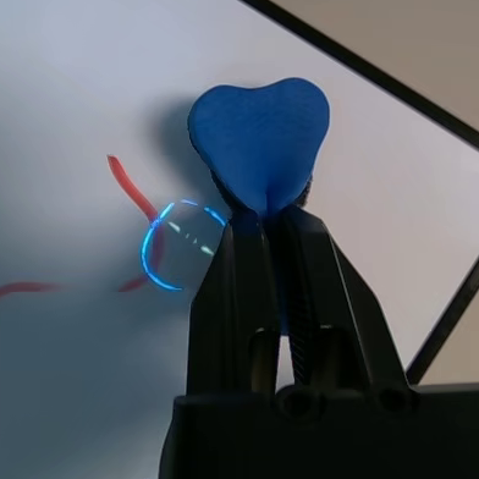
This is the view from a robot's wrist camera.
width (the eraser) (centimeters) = 3.5
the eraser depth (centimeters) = 13.4
